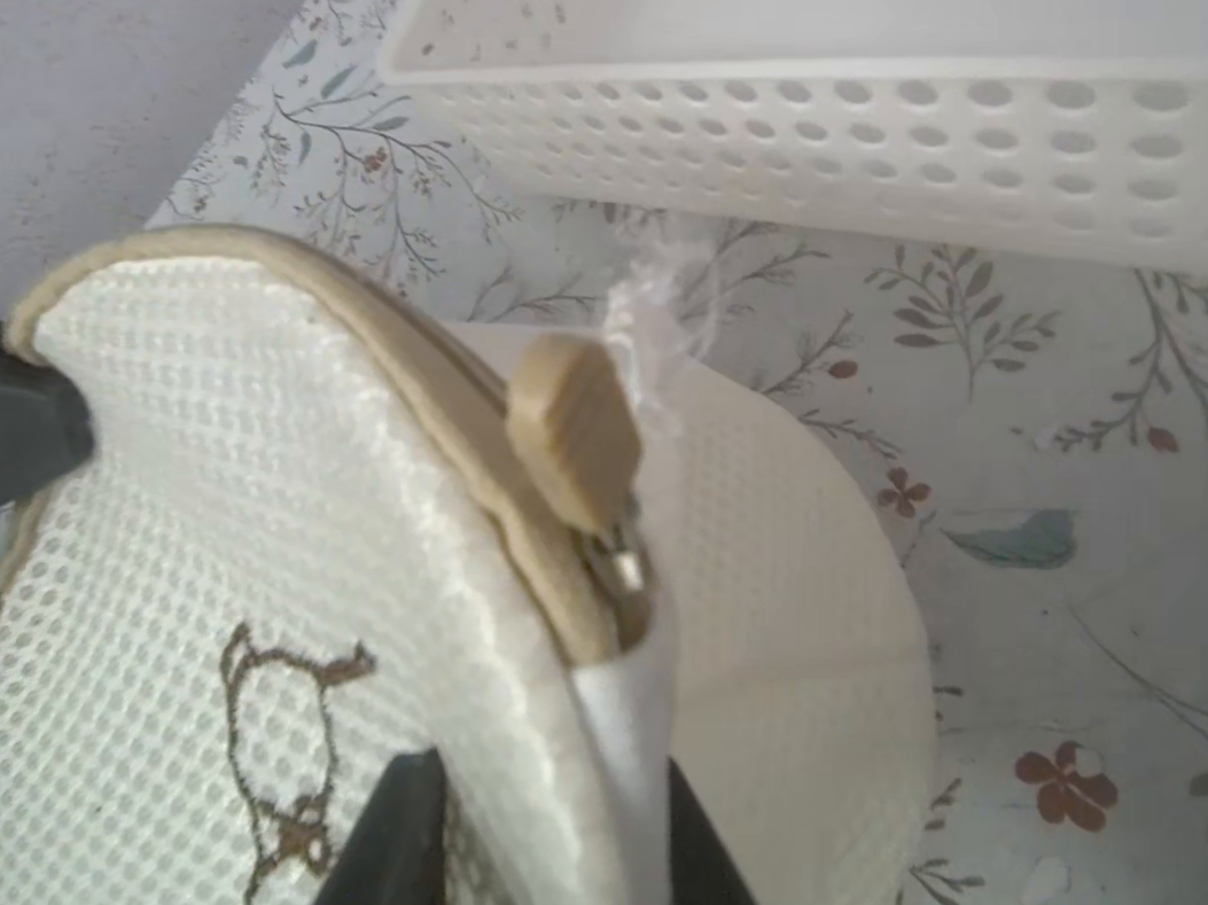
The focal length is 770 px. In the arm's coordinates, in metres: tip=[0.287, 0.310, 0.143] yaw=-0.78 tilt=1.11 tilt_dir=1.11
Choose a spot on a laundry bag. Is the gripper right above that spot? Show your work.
Laundry bag: at (178, 524)
Spot straight below the gripper: (535, 802)
Gap right in the image ≈ -0.063 m
Gap up in the image ≈ 0.041 m
Image right, in the arm's axes = (cos(yaw), sin(yaw)) = (cos(-0.78), sin(-0.78)) = (0.711, -0.703)
Image up, in the arm's axes = (-sin(yaw), cos(yaw)) = (0.703, 0.711)
Move = gap right × image right + gap up × image up = -0.063 × (0.711, -0.703) + 0.041 × (0.703, 0.711) = (-0.016, 0.073) m
Target = tip + move = (0.287, 0.310) + (-0.016, 0.073) = (0.271, 0.383) m
Distance to move = √((-0.016)² + 0.073²) = 0.075 m
Lined up (within 0.02 m)? 0.075 ≥ 0.02, so no
